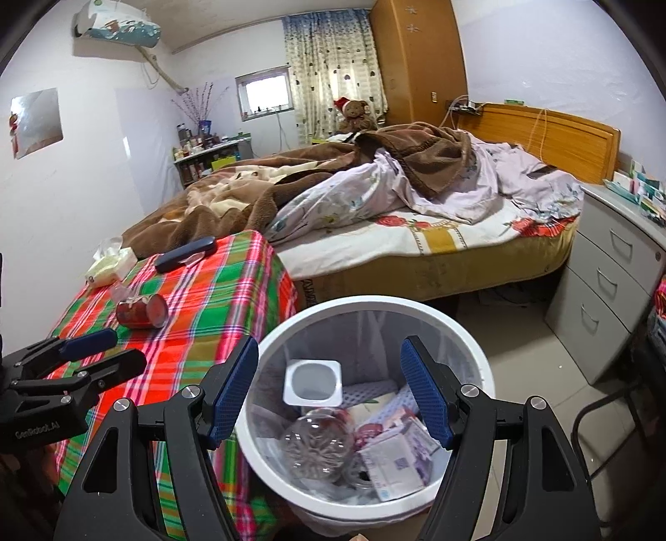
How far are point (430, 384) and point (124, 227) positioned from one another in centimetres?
198.5

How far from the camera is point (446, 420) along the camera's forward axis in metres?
0.065

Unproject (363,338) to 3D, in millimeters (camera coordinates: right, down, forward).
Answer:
(47, 79, 317)

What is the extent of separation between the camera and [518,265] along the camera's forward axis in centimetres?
61.4

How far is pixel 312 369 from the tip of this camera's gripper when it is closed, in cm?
16.5

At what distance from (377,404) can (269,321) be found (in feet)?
0.638

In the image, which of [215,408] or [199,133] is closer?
[215,408]

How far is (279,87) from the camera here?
2.134 metres

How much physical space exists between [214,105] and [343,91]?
4.466 feet

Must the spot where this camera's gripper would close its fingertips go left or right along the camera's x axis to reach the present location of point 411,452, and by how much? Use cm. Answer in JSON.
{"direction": "right", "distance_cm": 5.9}

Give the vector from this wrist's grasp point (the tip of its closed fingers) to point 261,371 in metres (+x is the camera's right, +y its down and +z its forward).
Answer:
(-0.068, 0.061, 0.116)

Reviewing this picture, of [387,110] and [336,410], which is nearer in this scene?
[336,410]

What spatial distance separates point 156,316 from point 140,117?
2.204 m

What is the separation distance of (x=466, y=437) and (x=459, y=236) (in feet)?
2.212

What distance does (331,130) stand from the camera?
2323 mm

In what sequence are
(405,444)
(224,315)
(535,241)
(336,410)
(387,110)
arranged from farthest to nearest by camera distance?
(387,110)
(535,241)
(224,315)
(336,410)
(405,444)

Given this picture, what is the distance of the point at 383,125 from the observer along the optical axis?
7.401 ft

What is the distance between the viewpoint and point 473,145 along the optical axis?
851 mm

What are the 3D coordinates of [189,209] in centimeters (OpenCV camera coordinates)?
(-47.0, -23.0, 77.2)

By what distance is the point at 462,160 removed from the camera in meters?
0.787

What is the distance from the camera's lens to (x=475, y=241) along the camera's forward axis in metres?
0.607

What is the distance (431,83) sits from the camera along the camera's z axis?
1.442 meters

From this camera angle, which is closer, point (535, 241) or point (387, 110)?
point (535, 241)

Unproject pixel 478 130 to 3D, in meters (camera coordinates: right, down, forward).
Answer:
(1.096, -1.045, 1.387)

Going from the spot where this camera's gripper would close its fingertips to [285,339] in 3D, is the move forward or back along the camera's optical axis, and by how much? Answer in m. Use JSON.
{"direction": "forward", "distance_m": 0.149}

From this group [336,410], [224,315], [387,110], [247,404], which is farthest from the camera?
[387,110]

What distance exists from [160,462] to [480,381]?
1.008 ft
